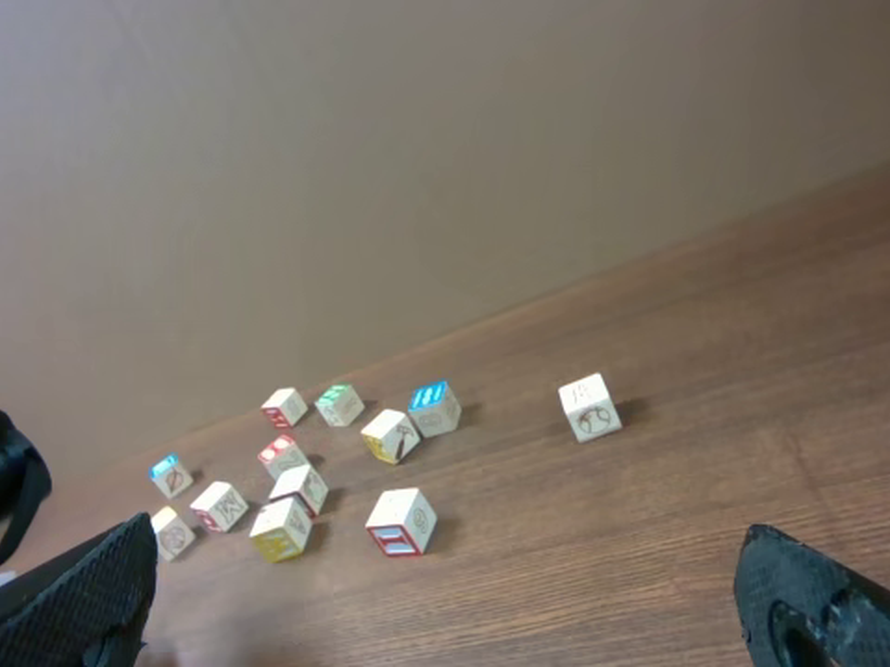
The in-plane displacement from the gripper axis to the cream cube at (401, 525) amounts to 2.9 cm to the left and 18.7 cm down.
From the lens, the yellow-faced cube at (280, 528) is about 42.3 cm away.
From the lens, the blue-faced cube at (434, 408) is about 47.4 cm away.
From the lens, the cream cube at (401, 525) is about 36.5 cm away.
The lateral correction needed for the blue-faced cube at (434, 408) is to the left.
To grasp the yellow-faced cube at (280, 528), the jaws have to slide left.
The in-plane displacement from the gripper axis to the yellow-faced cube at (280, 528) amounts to 11.9 cm to the left and 23.1 cm down.
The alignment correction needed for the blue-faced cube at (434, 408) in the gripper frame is 1.2 cm to the left and 18.0 cm down.
